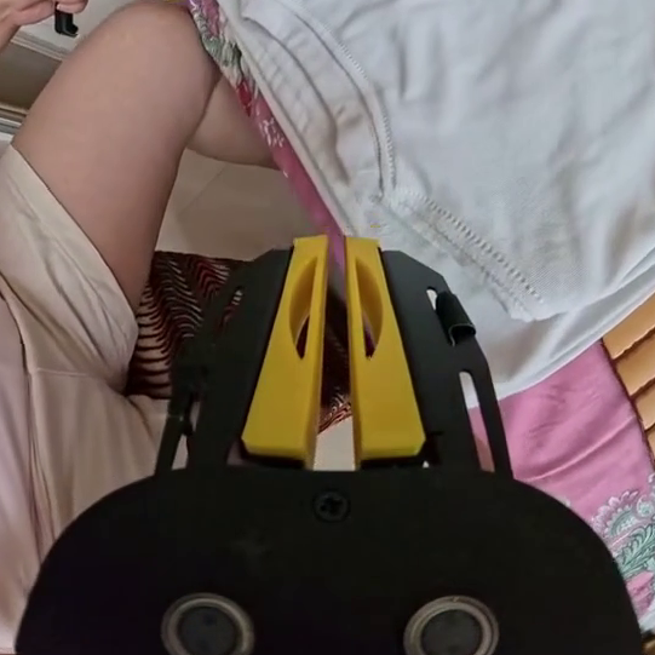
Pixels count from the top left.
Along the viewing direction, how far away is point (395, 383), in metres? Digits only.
0.075

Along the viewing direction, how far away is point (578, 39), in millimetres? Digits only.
94

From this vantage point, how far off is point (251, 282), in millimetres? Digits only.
96

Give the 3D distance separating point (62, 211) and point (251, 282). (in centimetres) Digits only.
22.5

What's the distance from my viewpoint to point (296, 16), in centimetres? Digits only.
15.7

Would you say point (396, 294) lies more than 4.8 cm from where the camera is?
Yes.

